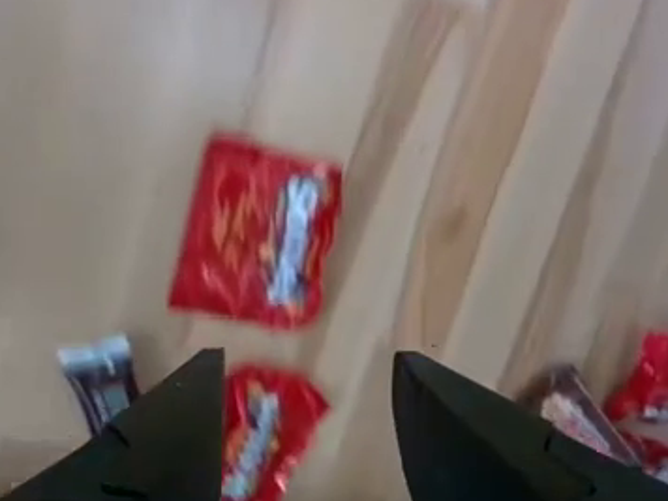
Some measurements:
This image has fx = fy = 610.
**quick check: the spot at (x=38, y=162) or the spot at (x=284, y=398) closer to cam?**
The nearer to the camera, of the spot at (x=38, y=162) and the spot at (x=284, y=398), is the spot at (x=38, y=162).

**Judging from the image, how far is the spot at (x=173, y=68) from the spot at (x=12, y=366)?**
Measured in 3D, the distance from the spot at (x=173, y=68) to the spot at (x=12, y=366) is 14.7 centimeters.

**Relative to the spot at (x=552, y=494), how far back does the spot at (x=616, y=276) sit?**
From the viewpoint, the spot at (x=616, y=276) is farther than the spot at (x=552, y=494) by approximately 31.1 centimeters.

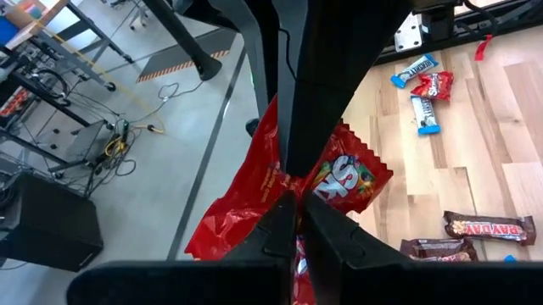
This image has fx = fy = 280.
**quick check: the spot at (x=279, y=248) or the spot at (x=372, y=77) closer to cam?**
The nearer to the camera, of the spot at (x=279, y=248) and the spot at (x=372, y=77), is the spot at (x=279, y=248).

**Judging from the image, how far is the spot at (x=132, y=66) from the spot at (x=127, y=119)?**
Measured in 3D, the distance from the spot at (x=132, y=66) to the spot at (x=127, y=119) is 120.9 centimeters.

**Relative to the spot at (x=232, y=198), how far back does the spot at (x=51, y=212) sit?**
From the viewpoint, the spot at (x=51, y=212) is farther than the spot at (x=232, y=198) by approximately 177.0 centimeters.

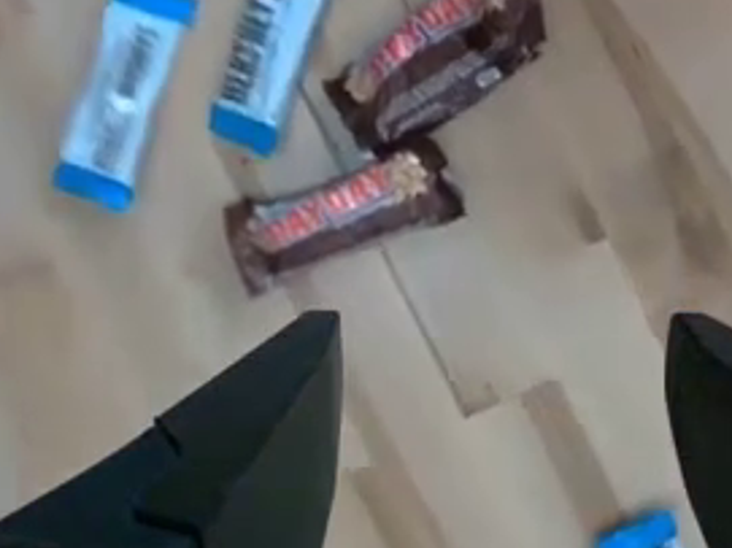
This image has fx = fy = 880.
**quick check: the spot at (x=420, y=79) or the spot at (x=279, y=379) closer to cam?**
The nearer to the camera, of the spot at (x=420, y=79) and the spot at (x=279, y=379), is the spot at (x=279, y=379).

**Judging from the image, how far is the spot at (x=687, y=95) from the spot at (x=679, y=171)?**
Measured in 3D, the distance from the spot at (x=687, y=95) to the spot at (x=679, y=171) is 3.1 centimeters.

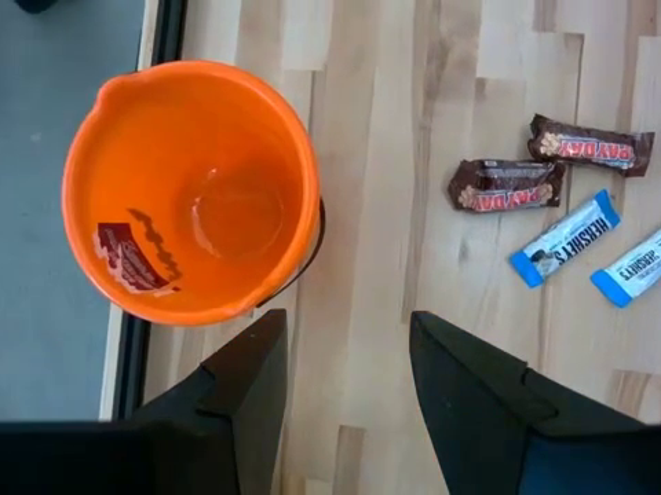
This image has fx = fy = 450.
**quick check: the spot at (x=562, y=171) or the spot at (x=7, y=299) closer to cam?**
The nearer to the camera, of the spot at (x=562, y=171) and the spot at (x=7, y=299), is the spot at (x=562, y=171).

**Judging from the image, how far is the spot at (x=25, y=58) from the spot at (x=562, y=171)?**
Measured in 3D, the distance from the spot at (x=25, y=58) to the spot at (x=562, y=171) is 157.0 centimeters.

